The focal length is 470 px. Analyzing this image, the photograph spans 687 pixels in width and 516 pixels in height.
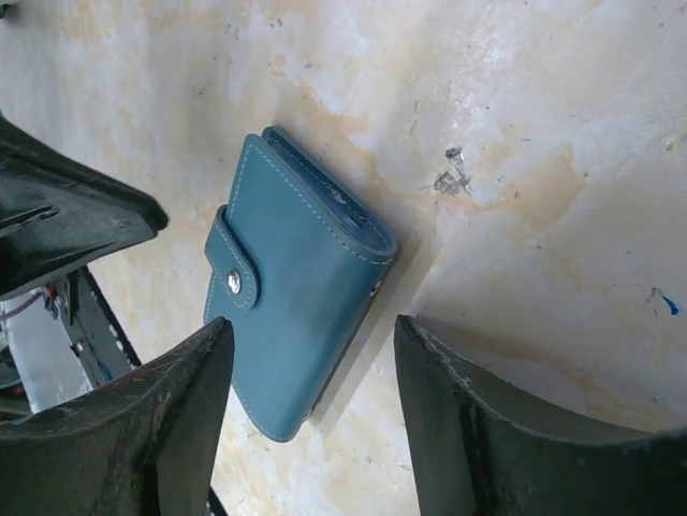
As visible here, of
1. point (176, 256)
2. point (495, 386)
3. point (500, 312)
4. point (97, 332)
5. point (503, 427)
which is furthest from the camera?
point (97, 332)

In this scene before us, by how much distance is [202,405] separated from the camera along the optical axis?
0.350ft

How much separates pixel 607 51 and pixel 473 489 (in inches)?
3.52

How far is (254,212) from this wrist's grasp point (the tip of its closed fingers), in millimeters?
50

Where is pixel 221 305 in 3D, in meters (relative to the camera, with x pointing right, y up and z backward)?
(-0.053, -0.021, -0.200)

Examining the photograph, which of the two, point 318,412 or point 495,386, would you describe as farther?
point 318,412

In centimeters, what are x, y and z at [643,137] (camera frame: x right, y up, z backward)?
(6.1, 2.4, -9.6)

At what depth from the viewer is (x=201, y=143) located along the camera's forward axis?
223 millimetres

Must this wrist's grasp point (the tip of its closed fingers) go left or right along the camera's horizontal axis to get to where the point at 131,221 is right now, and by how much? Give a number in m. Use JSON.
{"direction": "left", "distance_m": 0.068}

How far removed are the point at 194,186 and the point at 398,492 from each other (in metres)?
0.170

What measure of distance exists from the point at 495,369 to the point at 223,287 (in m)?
0.112

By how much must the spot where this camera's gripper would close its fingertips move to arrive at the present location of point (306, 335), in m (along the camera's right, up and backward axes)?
(-0.003, -0.005, -0.011)

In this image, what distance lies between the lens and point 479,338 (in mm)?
133

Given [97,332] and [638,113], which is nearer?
[638,113]

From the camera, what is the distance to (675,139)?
92 millimetres

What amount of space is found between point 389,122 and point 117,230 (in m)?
0.106

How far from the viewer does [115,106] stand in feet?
0.959

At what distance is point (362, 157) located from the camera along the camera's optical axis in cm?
15.1

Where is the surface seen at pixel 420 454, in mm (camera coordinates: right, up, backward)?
(19, -48, -113)

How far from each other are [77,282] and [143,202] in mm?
329

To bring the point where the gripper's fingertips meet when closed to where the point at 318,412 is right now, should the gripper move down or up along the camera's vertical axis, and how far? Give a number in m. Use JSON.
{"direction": "down", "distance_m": 0.044}

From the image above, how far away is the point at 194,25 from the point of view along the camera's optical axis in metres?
0.206

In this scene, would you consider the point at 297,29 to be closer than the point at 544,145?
No

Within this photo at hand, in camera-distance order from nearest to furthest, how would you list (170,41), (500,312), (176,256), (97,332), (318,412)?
(500,312)
(318,412)
(170,41)
(176,256)
(97,332)

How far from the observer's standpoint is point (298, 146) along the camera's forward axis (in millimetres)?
169

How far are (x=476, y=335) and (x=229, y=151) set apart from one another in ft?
0.441

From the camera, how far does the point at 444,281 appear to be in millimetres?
137
